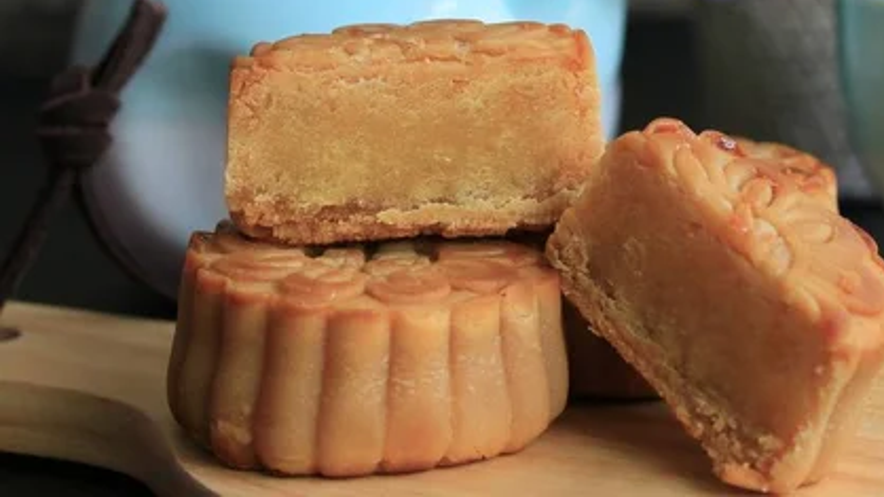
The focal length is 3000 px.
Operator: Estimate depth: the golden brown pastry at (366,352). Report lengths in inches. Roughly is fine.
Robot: 20 inches
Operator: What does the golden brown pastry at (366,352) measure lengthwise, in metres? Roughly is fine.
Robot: 0.07 metres
